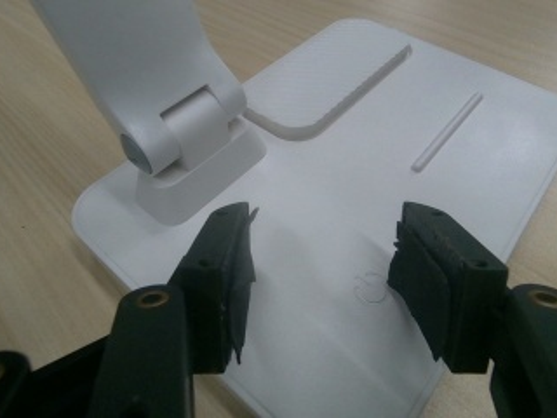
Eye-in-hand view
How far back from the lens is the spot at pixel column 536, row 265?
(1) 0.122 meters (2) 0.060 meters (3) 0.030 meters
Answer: 1
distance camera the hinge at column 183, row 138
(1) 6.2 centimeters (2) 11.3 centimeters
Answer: 2
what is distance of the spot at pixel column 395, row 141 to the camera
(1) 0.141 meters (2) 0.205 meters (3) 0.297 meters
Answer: 1
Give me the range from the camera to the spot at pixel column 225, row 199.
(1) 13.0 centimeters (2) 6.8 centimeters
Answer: 1
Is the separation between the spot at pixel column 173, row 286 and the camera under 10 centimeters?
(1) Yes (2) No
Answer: 1
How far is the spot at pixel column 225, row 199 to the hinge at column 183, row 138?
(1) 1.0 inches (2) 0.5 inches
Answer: 1
